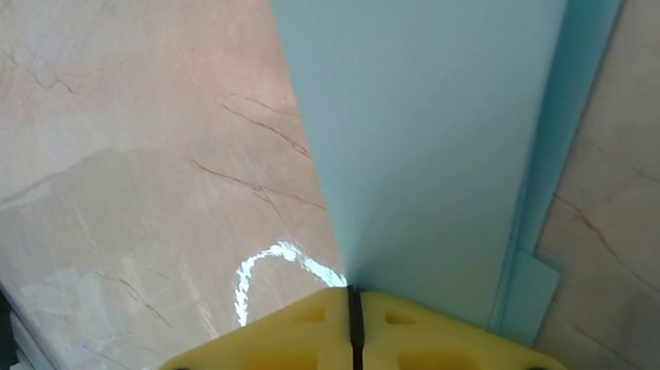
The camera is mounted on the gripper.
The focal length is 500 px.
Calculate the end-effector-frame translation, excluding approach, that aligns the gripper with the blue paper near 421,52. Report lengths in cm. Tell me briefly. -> 0.9cm to the right and 5.0cm up, roughly.
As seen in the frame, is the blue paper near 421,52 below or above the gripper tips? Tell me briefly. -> The blue paper near 421,52 appears above the gripper tips in the frame.
